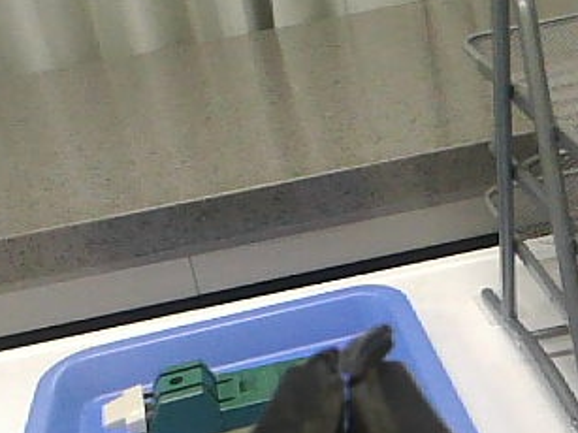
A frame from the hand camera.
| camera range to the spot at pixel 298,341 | 67.1 centimetres |
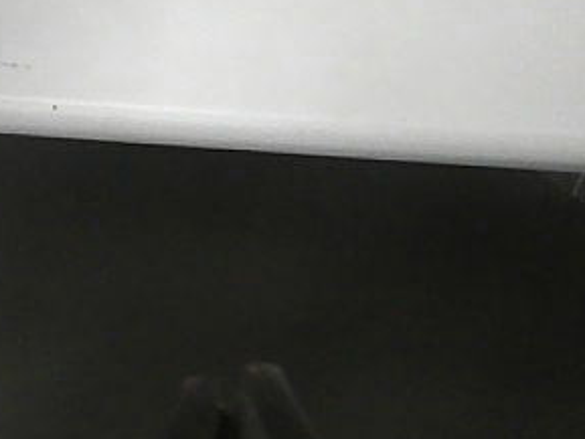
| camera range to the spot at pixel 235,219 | 120.1 centimetres |
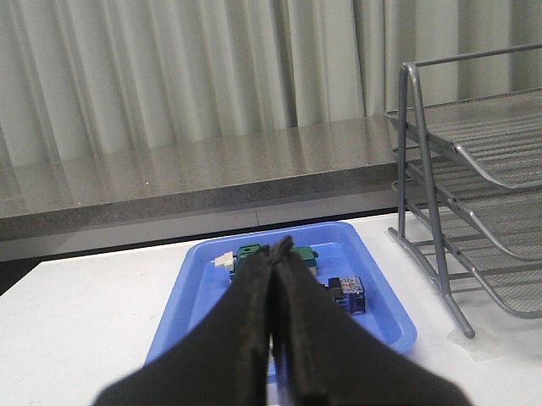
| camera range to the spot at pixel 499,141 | 50.4 centimetres |
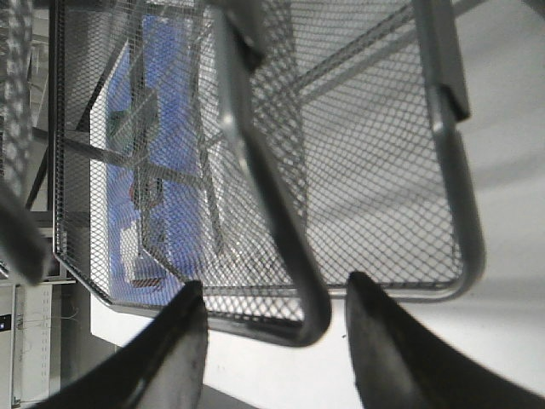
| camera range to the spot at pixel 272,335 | 10.8 centimetres |
